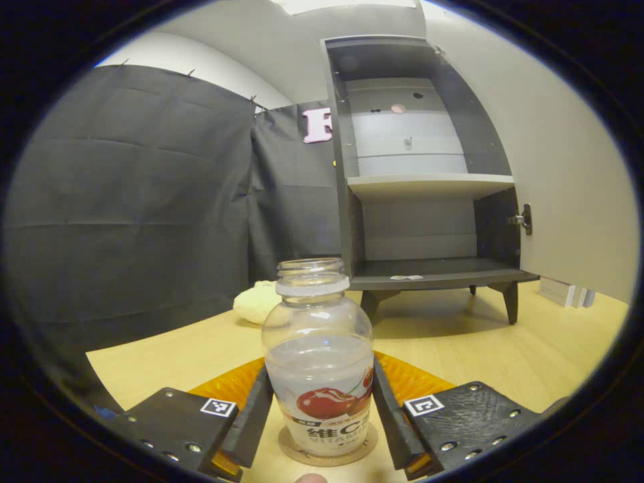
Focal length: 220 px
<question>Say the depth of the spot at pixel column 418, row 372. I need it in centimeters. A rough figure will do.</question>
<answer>9</answer>
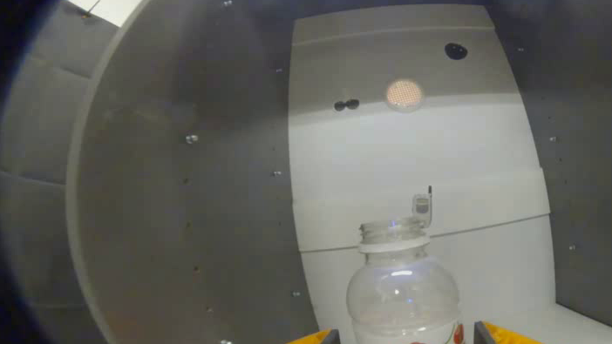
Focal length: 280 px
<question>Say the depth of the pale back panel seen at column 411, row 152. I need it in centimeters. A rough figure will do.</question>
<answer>35</answer>
